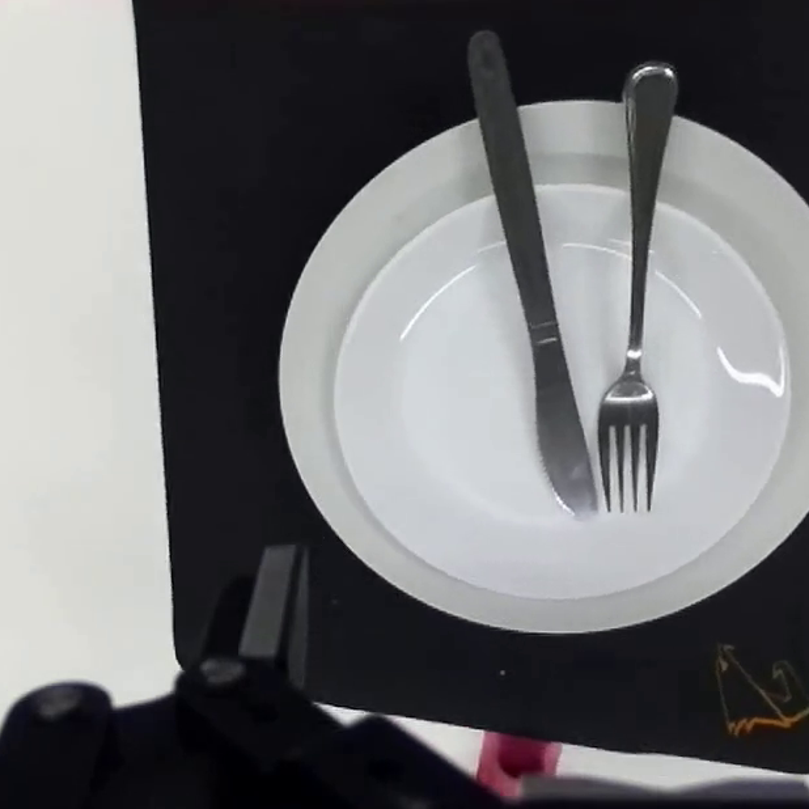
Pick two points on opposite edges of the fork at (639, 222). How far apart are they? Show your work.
True size ≈ 18.5 cm
Opposite edges: (623, 509), (648, 63)
Size in pixels = √((648 − 623)² + (509 − 63)²) = 447 px
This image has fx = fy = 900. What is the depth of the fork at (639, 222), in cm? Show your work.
Depth = focal length × true size / size in pixels = 900 × 18.5 / 447 = 37.2 cm
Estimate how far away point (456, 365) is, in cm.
39.7
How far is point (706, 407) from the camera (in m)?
0.387
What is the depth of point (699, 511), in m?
0.400
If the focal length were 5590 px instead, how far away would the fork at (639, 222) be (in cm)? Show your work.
Depth = focal length × true size / size in pixels = 5590 × 18.5 / 447 = 231.4 cm
